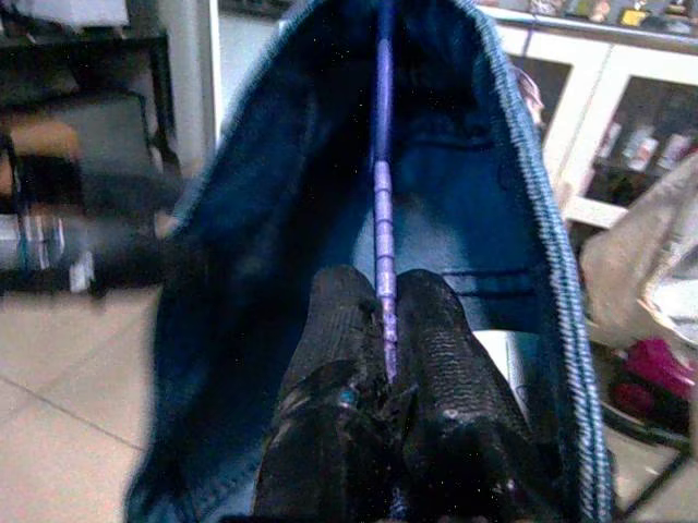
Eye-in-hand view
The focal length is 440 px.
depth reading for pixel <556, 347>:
6.5 cm
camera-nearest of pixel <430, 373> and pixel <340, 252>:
pixel <430, 373>
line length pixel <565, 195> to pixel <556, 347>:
114.5 cm
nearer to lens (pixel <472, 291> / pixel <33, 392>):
pixel <472, 291>
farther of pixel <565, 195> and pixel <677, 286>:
pixel <565, 195>
